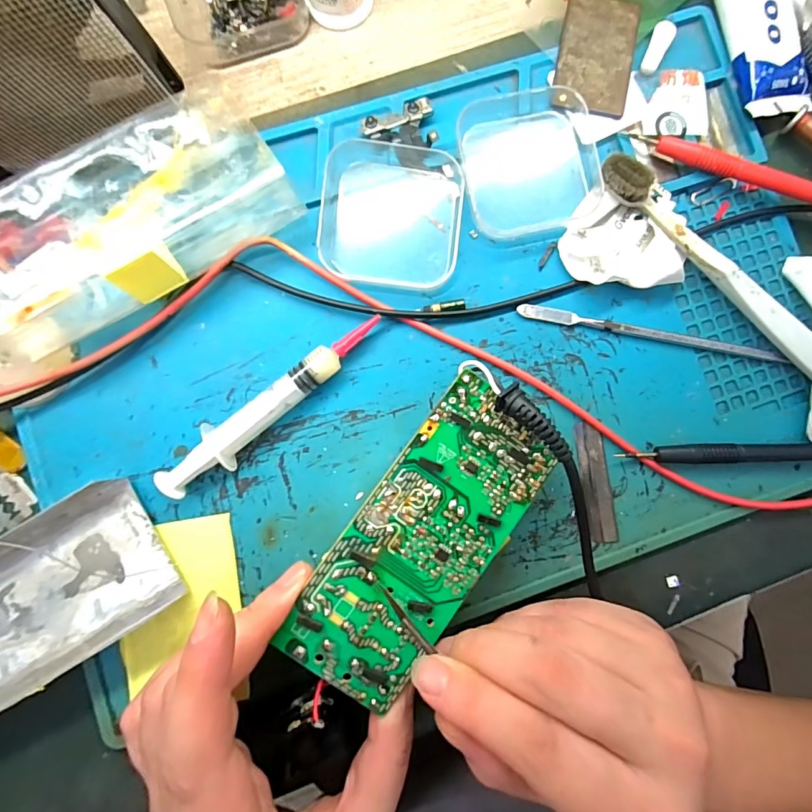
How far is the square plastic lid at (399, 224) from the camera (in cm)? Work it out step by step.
Opposite edges: (389, 143), (389, 287)
Physical size ≈ 6.9 cm
Apparent size = 287 − 143 = 144 px
Focal length ≈ 440 px
Distance = focal length × physical size / apparent size = 440 × 6.9 / 144 = 21.1 cm
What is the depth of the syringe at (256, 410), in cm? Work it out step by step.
Opposite edges: (160, 492), (380, 319)
Physical size ≈ 12.6 cm
Apparent size = √((380 − 160)² + (492 − 319)²) = 280 px
Distance = focal length × physical size / apparent size = 440 × 12.6 / 280 = 19.8 cm
